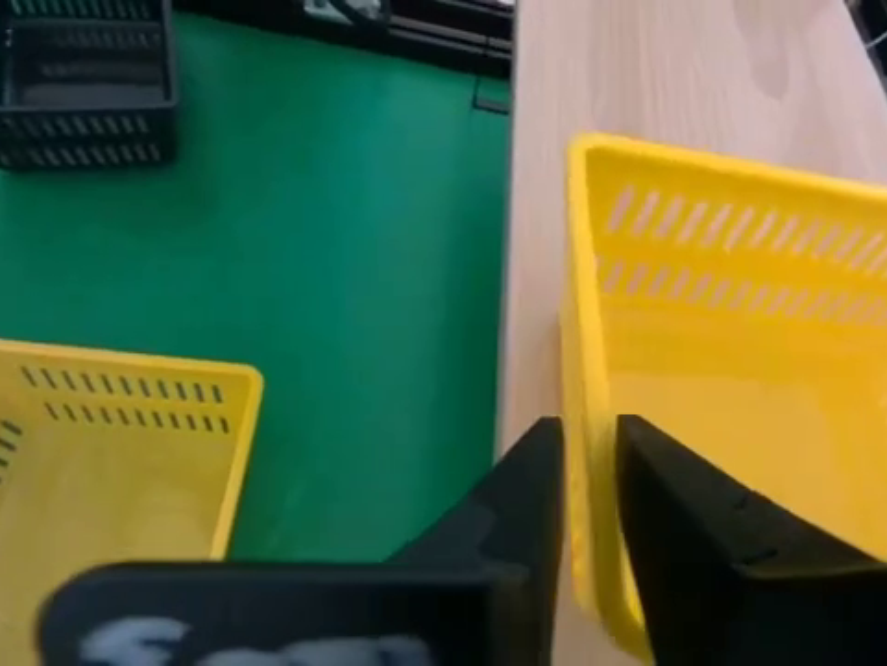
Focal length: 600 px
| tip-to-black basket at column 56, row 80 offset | 29 cm to the left, then 7 cm up, then 29 cm forward |
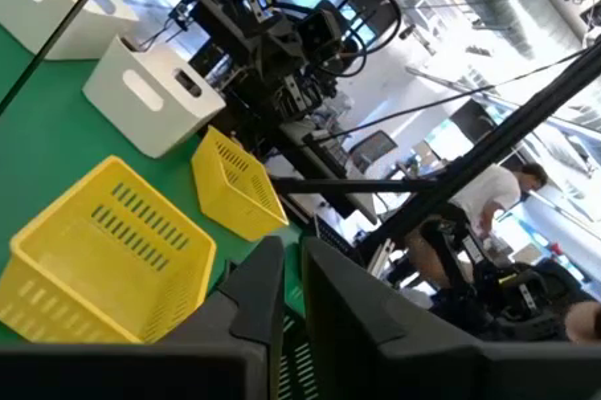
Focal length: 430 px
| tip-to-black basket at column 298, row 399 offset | 2 cm to the right, then 22 cm down, then 16 cm forward |
